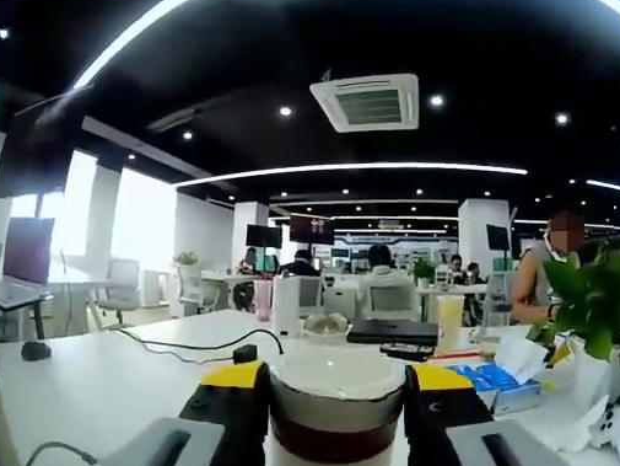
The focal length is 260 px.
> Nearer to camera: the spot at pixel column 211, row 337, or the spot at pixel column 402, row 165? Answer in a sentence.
Of the spot at pixel column 211, row 337 and the spot at pixel column 402, row 165, the one in front from the camera's view is the spot at pixel column 211, row 337.
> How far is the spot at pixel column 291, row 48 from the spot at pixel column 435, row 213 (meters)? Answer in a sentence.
From the spot at pixel column 291, row 48 to the spot at pixel column 435, row 213 it is 4.52 m.
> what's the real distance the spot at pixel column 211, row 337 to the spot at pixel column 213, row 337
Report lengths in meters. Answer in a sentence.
As the crow flies, the spot at pixel column 211, row 337 to the spot at pixel column 213, row 337 is 0.01 m.
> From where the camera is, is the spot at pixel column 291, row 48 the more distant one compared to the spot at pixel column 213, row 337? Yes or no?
Yes
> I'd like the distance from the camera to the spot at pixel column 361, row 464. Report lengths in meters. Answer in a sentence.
The camera sees the spot at pixel column 361, row 464 at a depth of 0.07 m.
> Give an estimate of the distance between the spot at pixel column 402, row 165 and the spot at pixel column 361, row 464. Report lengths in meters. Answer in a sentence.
The spot at pixel column 402, row 165 and the spot at pixel column 361, row 464 sit about 4.35 m from each other.
